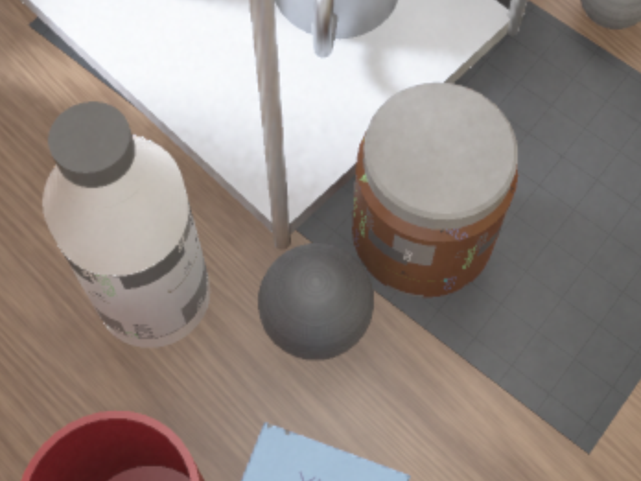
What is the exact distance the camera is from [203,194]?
0.580 meters

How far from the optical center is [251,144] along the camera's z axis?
1.883 feet

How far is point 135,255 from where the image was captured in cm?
43.8

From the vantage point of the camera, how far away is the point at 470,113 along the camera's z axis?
483 mm

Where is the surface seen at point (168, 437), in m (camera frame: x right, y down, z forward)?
(-0.059, 0.076, 0.430)

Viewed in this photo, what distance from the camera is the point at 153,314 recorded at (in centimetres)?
50.4

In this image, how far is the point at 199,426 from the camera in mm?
533

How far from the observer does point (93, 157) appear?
39.7 cm

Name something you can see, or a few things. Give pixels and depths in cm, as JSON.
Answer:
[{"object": "bottle", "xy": [126, 227], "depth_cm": 42.8}]

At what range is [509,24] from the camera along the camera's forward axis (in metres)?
0.609
